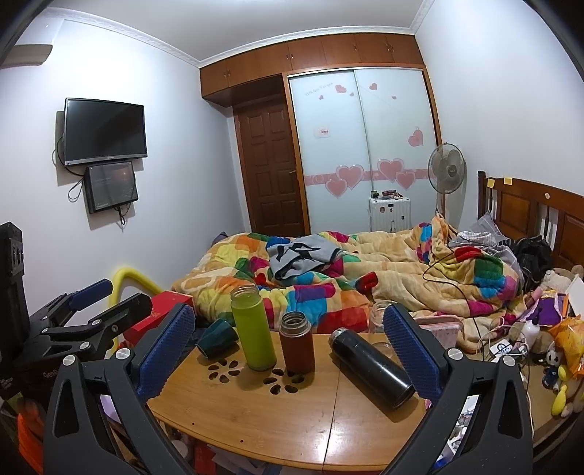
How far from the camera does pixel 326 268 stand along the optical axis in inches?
38.03

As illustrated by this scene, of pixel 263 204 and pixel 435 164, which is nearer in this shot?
pixel 435 164

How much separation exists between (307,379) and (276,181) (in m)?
2.813

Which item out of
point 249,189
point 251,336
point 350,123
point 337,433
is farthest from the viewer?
point 249,189

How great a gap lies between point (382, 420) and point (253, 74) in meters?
2.791

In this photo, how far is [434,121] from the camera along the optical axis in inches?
67.66

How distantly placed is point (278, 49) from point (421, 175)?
6.785 feet

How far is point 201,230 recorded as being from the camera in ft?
7.289

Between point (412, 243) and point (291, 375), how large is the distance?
3.096ft

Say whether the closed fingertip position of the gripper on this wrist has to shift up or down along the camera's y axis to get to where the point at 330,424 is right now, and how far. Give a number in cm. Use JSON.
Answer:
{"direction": "down", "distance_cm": 25.7}

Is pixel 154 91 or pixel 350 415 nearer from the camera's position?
pixel 350 415

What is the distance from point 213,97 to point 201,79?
12.33 inches

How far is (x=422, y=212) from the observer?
6.763 ft

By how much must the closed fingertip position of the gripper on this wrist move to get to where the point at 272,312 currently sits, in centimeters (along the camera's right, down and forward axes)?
(-4.7, 19.8, 60.3)

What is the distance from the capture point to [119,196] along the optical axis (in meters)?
1.163

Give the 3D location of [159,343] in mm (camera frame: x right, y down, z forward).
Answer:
(-55, 44, 80)

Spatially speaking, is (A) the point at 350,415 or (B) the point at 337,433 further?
(A) the point at 350,415

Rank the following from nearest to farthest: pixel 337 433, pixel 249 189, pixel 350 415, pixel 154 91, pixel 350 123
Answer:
pixel 337 433, pixel 350 415, pixel 154 91, pixel 350 123, pixel 249 189

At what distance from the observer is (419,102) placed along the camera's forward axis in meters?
1.709

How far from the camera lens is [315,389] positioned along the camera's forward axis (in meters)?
0.355

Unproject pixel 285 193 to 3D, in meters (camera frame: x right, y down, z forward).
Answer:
(-0.017, -0.667, 2.993)

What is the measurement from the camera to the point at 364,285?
78.2 centimetres

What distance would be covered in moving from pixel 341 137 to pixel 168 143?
1682 millimetres

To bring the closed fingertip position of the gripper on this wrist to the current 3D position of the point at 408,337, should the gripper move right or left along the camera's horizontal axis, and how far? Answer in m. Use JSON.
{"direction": "right", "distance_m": 0.056}

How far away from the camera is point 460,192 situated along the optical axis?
1.596 meters

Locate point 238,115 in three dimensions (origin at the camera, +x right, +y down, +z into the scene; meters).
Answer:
(-0.671, -1.795, 2.773)

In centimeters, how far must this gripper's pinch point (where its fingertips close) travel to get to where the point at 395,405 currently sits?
31.0
